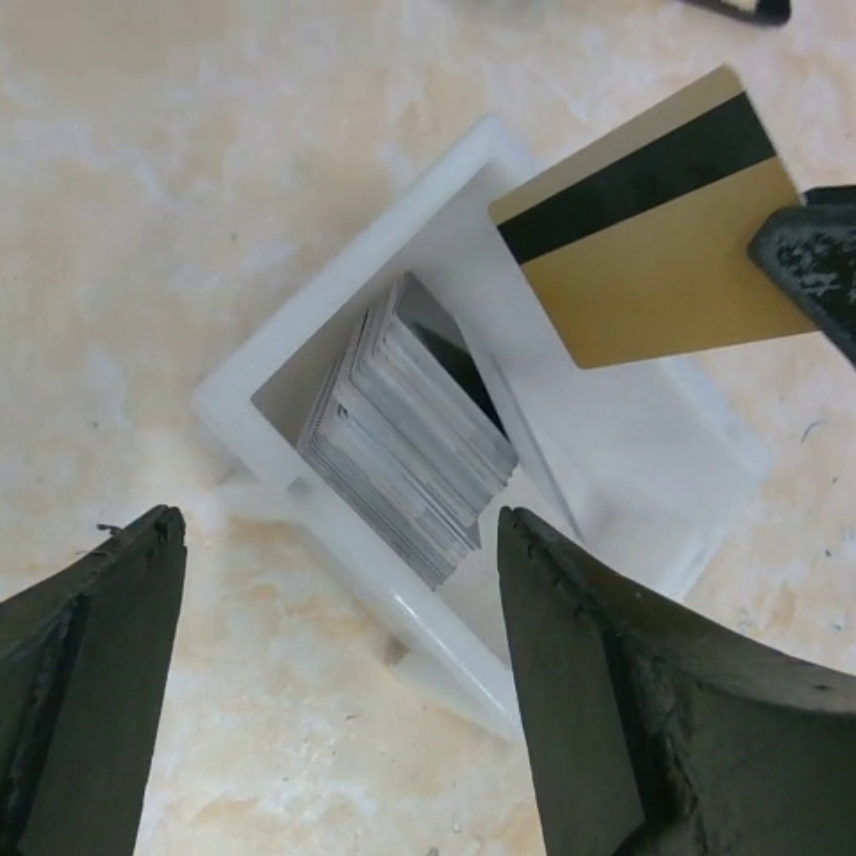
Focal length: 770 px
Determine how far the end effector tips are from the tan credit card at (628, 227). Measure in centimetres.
9.2
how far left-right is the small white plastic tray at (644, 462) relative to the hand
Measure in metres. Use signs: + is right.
+0.109
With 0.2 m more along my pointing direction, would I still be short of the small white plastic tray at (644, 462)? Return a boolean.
False
